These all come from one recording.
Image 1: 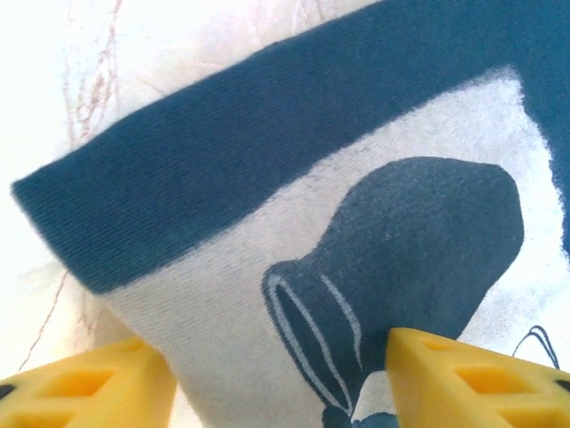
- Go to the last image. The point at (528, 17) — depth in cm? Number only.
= 10.2
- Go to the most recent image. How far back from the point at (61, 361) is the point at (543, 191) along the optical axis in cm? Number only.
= 3.9
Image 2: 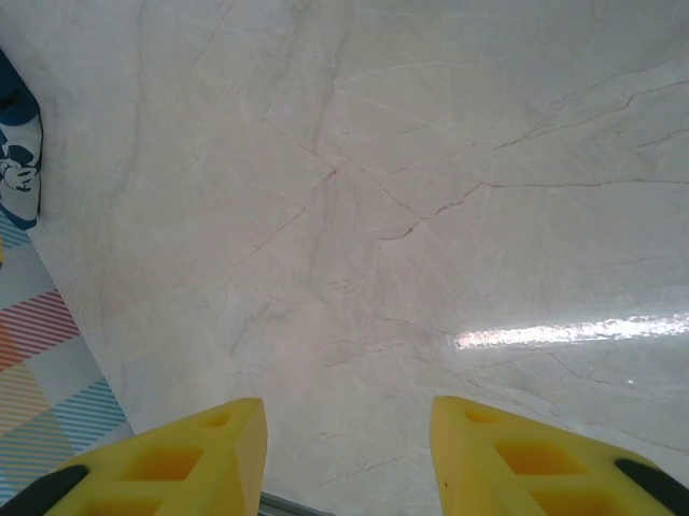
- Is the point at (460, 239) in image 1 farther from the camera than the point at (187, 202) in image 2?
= No
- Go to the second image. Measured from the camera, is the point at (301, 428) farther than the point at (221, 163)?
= Yes
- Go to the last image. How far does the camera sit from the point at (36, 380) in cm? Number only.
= 67.0
